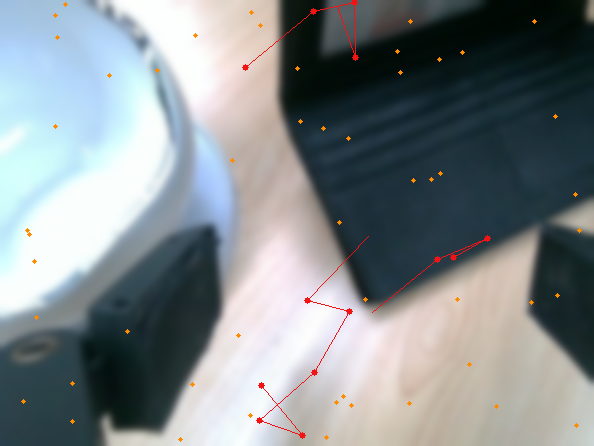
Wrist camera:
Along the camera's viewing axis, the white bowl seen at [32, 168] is 20.8 centimeters out.
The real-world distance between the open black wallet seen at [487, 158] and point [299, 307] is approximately 11.5 centimeters.
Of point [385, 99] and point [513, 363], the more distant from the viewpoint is point [385, 99].
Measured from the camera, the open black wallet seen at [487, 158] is 18.8 centimeters away.
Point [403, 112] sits 18.9 centimeters from the camera.
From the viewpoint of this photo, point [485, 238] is 18.1 centimeters away.
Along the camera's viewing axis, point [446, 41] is 19.0 centimeters out.
